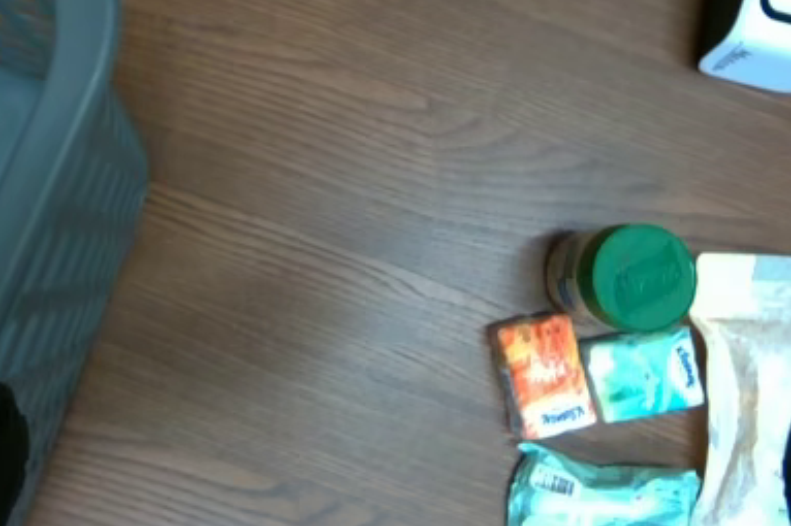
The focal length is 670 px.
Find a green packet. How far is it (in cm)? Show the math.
Location: (643, 374)
Edge pixels: (592, 383), (695, 363)
Span in the image = √((695 − 592)² + (383 − 363)²) = 105 px
Actual span ≈ 7.4 cm
Distance = focal length × actual span ÷ span in the image = 670 × 7.4 ÷ 105 = 47.2 cm
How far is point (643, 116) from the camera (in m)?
0.50
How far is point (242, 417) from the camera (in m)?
0.45
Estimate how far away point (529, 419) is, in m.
0.44
